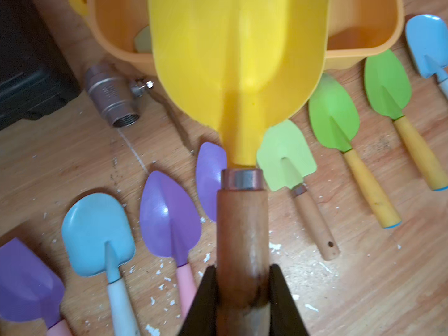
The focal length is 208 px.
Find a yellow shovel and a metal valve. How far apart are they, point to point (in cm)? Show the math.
Yellow shovel: at (237, 44), depth ≈ 9.4 cm
Metal valve: at (111, 94), depth ≈ 23.4 cm
Difference in the image plane ≈ 14.6 cm
Depth difference = 23.4 - 9.4 = 14.0 cm
Distance = √(difference in the image plane² + depth difference²) = √(14.6² + 14.0²) = 20.2 cm
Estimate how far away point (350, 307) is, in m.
0.282
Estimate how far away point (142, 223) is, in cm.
25.6
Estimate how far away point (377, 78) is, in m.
0.305
